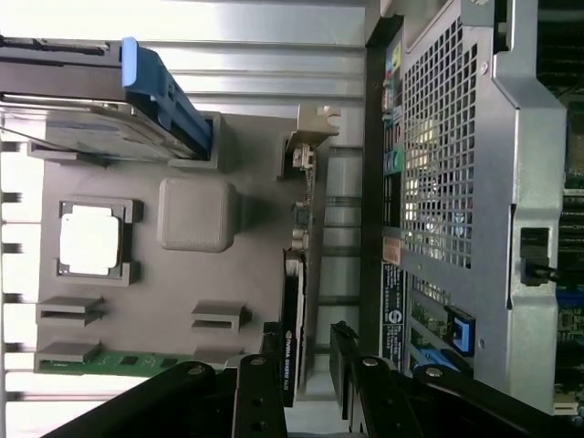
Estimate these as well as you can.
[request] Any idea how far the gpu at pixel (292, 309) is from point (221, 166)? (Unit: mm) Tell me briefly.
[reply] About 116 mm apart.
[request] Any idea how far point (132, 222) is from point (310, 220)? (Unit: mm) Tell me briefly.
[reply] About 145 mm apart.
[request] Any idea how far point (299, 357) is from point (386, 122)? (Unit: mm) Tell me briefly.
[reply] About 174 mm apart.
